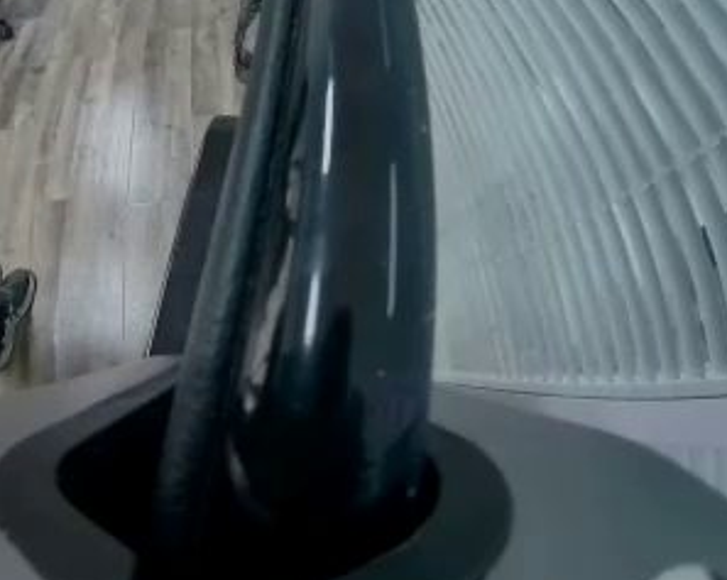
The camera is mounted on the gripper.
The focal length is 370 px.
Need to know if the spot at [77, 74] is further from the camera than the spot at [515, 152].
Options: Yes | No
Yes
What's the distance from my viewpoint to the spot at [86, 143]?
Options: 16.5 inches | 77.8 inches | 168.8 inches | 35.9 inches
35.9 inches
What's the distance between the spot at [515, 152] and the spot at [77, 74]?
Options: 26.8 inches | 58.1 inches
58.1 inches
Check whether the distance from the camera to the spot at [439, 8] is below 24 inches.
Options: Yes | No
Yes
